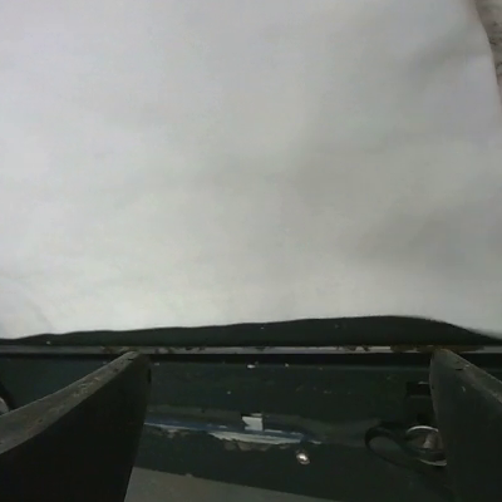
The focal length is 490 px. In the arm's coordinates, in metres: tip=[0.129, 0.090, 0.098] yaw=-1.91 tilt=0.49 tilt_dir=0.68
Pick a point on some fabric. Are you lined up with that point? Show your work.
Fabric: at (136, 161)
Going straight down, the gripper lands at: (376, 234)
Gap right in the image ≈ -0.124 m
Gap up in the image ≈ 0.017 m
Image right, in the arm's axes = (cos(yaw), sin(yaw)) = (cos(-1.91), sin(-1.91)) = (-0.333, -0.943)
Image up, in the arm's axes = (-sin(yaw), cos(yaw)) = (0.943, -0.333)
Move = gap right × image right + gap up × image up = -0.124 × (-0.333, -0.943) + 0.017 × (0.943, -0.333) = (0.057, 0.111) m
Goal = tip + move = (0.129, 0.090) + (0.057, 0.111) = (0.186, 0.201) m
Length of the move = √(0.057² + 0.111²) = 0.125 m
Lined up (within 0.02 m)? 0.125 ≥ 0.02, so no
